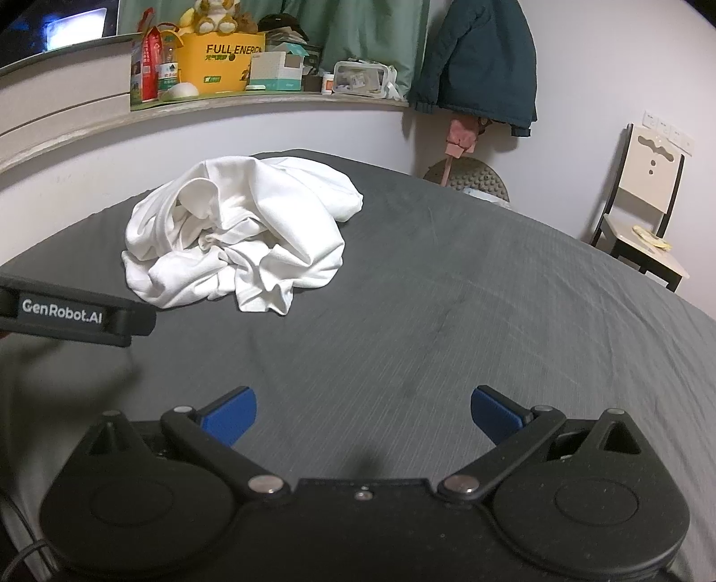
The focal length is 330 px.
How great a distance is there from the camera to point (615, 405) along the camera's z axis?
273 mm

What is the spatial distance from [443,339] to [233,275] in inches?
8.76

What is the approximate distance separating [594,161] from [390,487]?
200.2cm

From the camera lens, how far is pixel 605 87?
1.088m

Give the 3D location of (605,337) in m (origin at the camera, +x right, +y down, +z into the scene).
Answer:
(0.330, 0.034, 0.362)

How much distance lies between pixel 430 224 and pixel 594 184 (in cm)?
157.9

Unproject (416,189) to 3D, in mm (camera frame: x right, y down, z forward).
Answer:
(118, -261, 671)

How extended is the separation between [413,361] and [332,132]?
0.965m

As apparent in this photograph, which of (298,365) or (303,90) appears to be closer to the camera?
(298,365)

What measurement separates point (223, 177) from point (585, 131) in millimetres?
1855

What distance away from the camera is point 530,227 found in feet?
2.015

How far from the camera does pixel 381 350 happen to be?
0.973 feet

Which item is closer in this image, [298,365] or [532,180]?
[298,365]

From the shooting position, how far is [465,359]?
301 mm

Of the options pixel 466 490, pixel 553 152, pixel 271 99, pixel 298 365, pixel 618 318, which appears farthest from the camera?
pixel 553 152

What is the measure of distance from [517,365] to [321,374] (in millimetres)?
191

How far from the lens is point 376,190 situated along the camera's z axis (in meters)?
0.627

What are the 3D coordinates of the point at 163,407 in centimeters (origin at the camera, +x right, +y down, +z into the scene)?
(-14.9, 7.2, 21.3)

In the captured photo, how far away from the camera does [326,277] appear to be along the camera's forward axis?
365mm

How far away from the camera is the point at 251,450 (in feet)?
0.671

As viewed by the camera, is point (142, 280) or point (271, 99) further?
point (271, 99)

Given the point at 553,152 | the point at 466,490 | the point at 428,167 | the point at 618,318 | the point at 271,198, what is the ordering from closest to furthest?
the point at 466,490 → the point at 271,198 → the point at 618,318 → the point at 553,152 → the point at 428,167

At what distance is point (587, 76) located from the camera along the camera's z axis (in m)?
1.102
